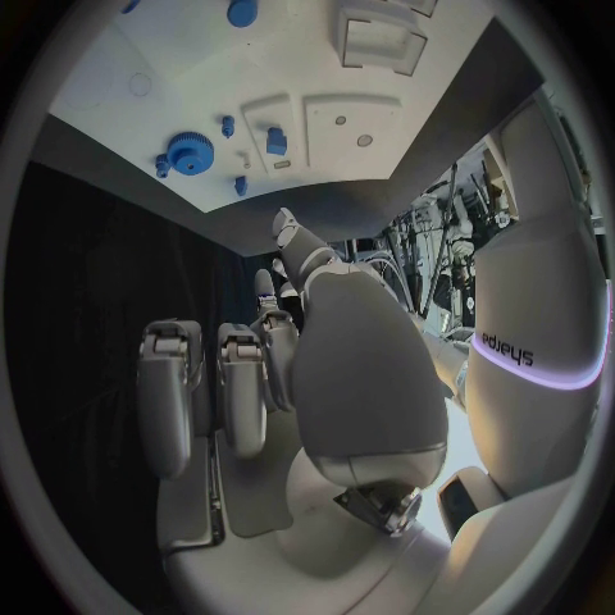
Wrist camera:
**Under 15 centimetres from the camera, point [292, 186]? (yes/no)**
no

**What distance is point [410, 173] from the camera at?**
26.6 centimetres

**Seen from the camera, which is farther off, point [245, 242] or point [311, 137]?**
point [245, 242]

